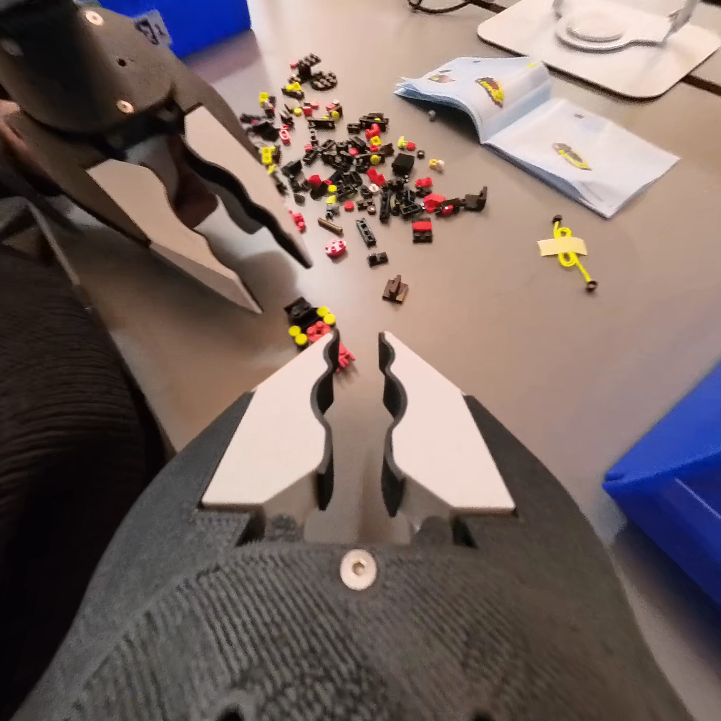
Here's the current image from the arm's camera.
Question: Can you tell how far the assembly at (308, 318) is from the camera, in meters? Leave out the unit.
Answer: 0.211

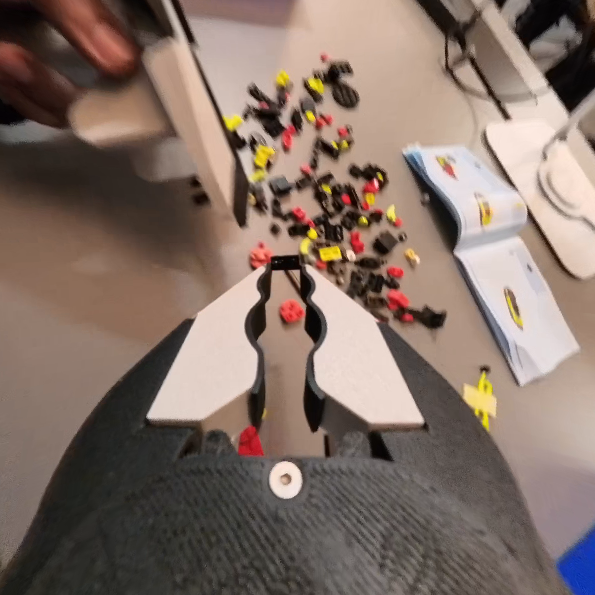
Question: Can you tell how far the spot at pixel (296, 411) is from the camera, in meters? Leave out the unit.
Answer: 0.187

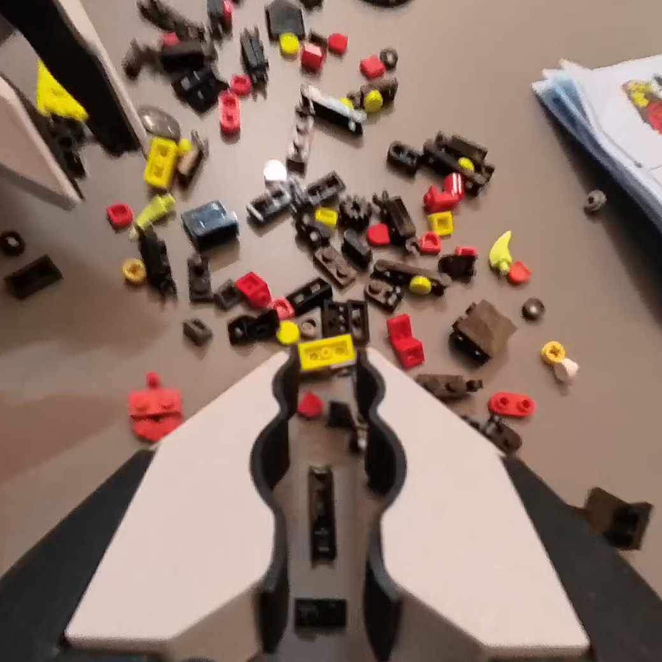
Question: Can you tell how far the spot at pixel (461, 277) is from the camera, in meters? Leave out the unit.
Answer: 0.203

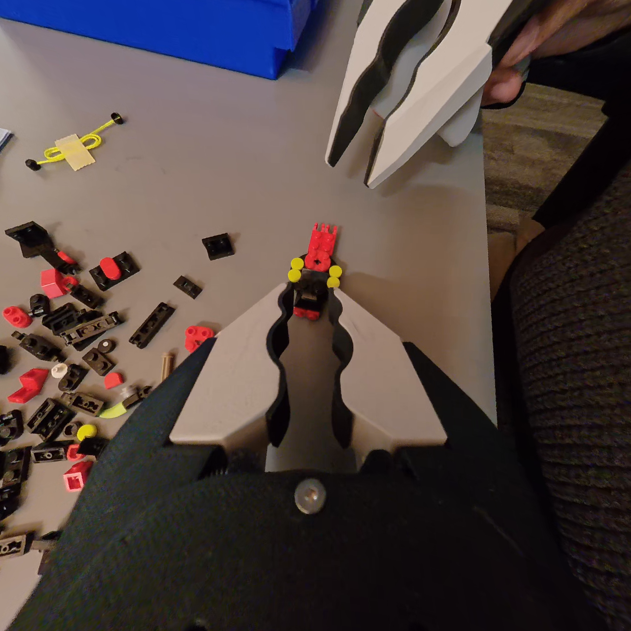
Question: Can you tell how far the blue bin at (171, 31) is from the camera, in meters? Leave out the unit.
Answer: 0.214

